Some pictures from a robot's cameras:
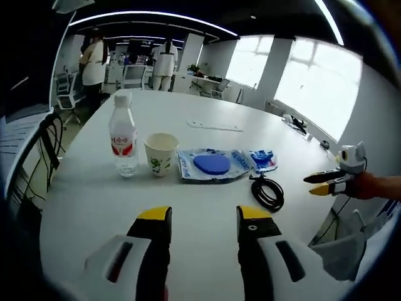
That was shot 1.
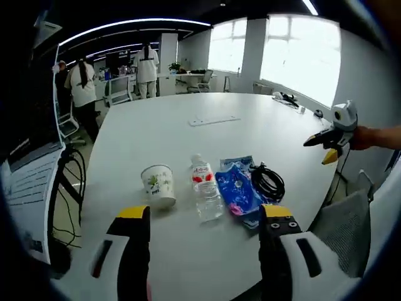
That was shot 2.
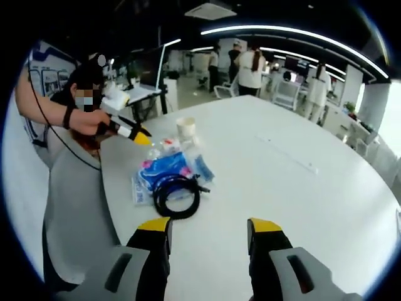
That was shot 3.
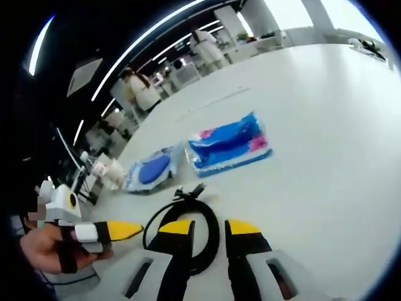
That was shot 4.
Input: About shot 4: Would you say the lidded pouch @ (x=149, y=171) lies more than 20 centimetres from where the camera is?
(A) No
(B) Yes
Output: B
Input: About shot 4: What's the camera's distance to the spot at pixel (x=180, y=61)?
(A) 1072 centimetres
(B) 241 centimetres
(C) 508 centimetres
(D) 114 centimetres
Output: B
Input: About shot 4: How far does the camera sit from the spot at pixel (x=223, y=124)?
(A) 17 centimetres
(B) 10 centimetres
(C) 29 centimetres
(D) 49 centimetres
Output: C
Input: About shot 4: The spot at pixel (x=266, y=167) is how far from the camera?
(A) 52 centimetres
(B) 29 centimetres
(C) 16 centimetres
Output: C
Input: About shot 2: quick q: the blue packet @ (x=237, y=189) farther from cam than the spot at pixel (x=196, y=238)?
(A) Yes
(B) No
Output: A
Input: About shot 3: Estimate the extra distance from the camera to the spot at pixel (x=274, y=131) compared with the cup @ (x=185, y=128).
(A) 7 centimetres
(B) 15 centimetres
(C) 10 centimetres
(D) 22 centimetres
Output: B
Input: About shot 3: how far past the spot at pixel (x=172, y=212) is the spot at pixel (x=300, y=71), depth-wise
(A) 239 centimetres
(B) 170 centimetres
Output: B
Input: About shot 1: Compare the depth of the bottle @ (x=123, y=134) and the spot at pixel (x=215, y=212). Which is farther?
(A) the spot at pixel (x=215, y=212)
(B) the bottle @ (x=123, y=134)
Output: A
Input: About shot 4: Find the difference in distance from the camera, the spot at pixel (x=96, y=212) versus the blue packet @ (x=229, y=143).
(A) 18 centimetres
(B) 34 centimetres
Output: A
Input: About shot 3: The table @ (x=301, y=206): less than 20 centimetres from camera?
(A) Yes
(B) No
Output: B
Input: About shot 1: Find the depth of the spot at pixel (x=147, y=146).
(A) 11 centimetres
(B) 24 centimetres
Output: B
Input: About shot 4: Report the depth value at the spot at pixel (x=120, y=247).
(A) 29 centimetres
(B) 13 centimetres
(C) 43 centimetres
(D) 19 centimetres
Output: D
